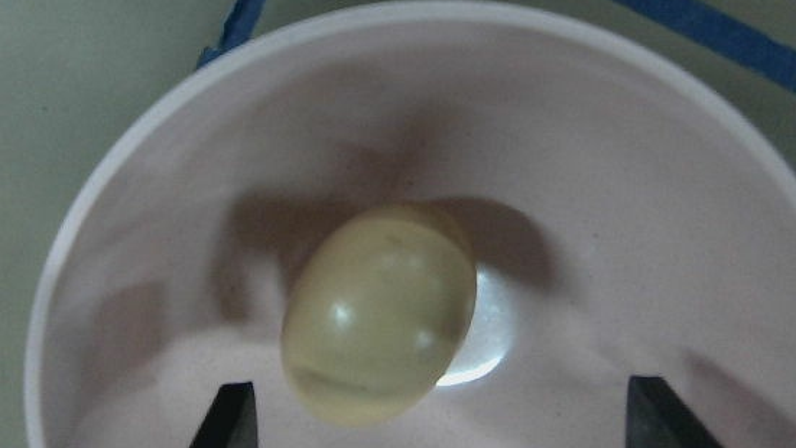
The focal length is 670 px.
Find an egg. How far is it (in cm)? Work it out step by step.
Location: (379, 309)
Opposite edges: (316, 415), (441, 211)
Size in pixels = √((441 - 316)² + (415 - 211)²) = 239 px
Real size ≈ 5.5 cm
Depth = focal length × real size / size in pixels = 670 × 5.5 / 239 = 15.4 cm
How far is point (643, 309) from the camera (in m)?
0.164
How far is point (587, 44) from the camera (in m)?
0.115
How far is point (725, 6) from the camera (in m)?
0.172
